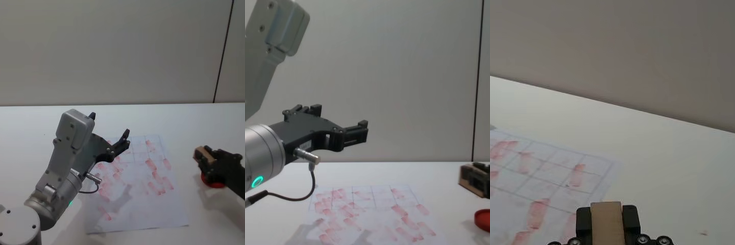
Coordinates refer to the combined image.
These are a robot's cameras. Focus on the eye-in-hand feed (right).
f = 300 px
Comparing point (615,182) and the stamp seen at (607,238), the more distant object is point (615,182).
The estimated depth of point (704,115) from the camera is 17.6 inches.
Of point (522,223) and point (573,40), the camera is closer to point (522,223).
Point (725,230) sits 11.2 inches from the camera.
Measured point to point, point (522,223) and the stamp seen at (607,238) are 6.3 inches apart.
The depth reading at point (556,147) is 15.3 inches.
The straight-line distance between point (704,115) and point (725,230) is 7.9 inches.
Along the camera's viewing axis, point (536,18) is 19.6 inches out.
